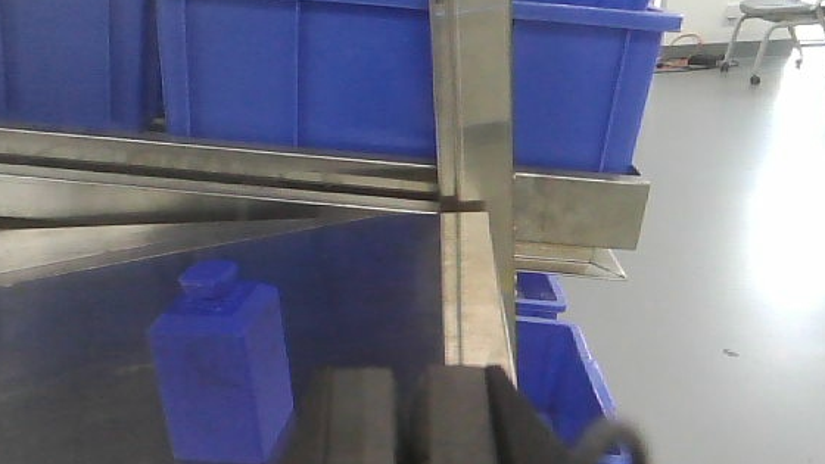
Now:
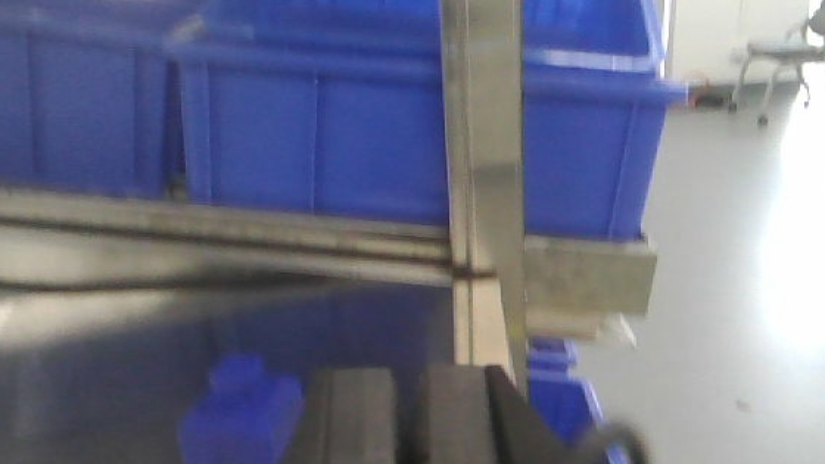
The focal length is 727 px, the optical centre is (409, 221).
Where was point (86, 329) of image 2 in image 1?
[63, 260]
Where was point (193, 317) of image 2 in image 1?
[174, 248]
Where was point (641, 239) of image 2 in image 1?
[633, 171]
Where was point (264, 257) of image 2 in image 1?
[247, 191]
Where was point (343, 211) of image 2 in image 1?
[328, 145]
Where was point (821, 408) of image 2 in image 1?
[809, 359]
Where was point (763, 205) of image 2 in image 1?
[754, 163]
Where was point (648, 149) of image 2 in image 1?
[641, 78]
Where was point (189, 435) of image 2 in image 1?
[162, 338]
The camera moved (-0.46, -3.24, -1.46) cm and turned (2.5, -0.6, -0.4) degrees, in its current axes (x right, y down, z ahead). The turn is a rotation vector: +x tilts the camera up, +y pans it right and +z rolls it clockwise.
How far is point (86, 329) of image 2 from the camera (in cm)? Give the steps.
In image 1: (63, 260)
Lens distortion: small
With the camera's turn undone = (63, 260) rotated by (-2.5, 0.6, 0.4) degrees = (71, 289)
Parallax in y = 289 − 329 = -40 px
Pixels from centre = 289 − 221 = 68 px
Depth = (focal length × move down − pixels from centre × move ahead) ÷ parallax = (727 × (-3.24) − 68 × (-1.46)) ÷ (-40) = (-2355.48 − (-99.28)) ÷ (-40) = -2256.2 ÷ (-40) = 56.4 cm
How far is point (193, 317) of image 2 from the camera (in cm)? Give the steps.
In image 1: (174, 248)
Lens distortion: small
With the camera's turn undone = (174, 248) rotated by (-2.5, 0.6, 0.4) degrees = (182, 278)
Parallax in y = 278 − 317 = -39 px
Pixels from centre = 278 − 221 = 57 px
Depth = (focal length × move down − pixels from centre × move ahead) ÷ parallax = (727 × (-3.24) − 57 × (-1.46)) ÷ (-39) = (-2355.48 − (-83.22)) ÷ (-39) = -2272.26 ÷ (-39) = 58.3 cm
